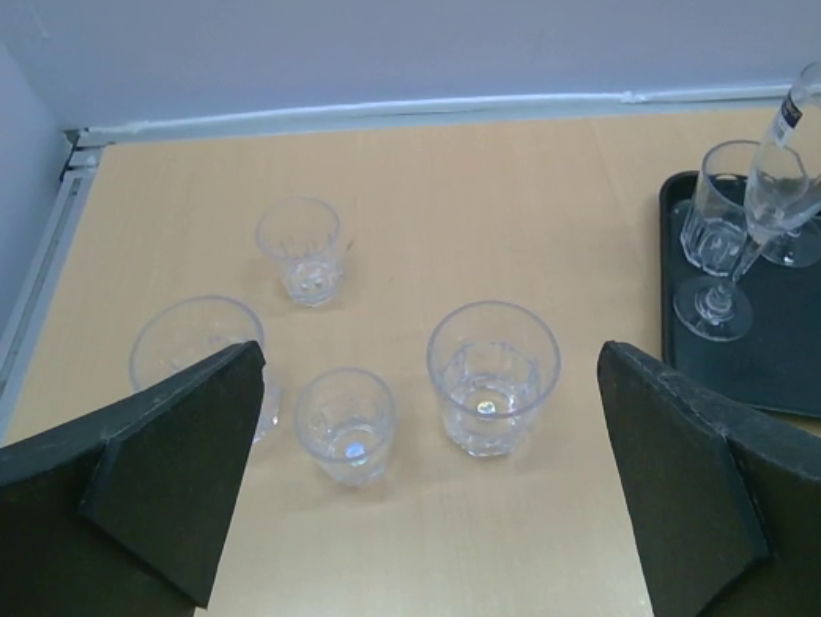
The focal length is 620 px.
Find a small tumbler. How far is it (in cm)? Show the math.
Pixel: (344, 425)
Opposite edges: (336, 480), (352, 367)
Apparent size = sqrt((352 - 336)**2 + (480 - 367)**2) = 114 px
Actual size ~ 7.8 cm
Distance from the camera = focal length * actual size / apparent size = 620 * 7.8 / 114 = 42.4 cm
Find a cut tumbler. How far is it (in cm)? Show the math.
Pixel: (301, 251)
Opposite edges: (280, 202), (335, 292)
Apparent size = sqrt((335 - 280)**2 + (292 - 202)**2) = 105 px
Actual size ~ 8.5 cm
Distance from the camera = focal length * actual size / apparent size = 620 * 8.5 / 105 = 50.2 cm
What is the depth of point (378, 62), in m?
0.638
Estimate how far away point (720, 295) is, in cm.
51.2
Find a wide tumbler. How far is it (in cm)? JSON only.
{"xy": [494, 377], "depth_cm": 47.3}
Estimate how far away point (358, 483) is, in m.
0.425
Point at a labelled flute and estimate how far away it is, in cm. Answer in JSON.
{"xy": [785, 183], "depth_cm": 37.7}
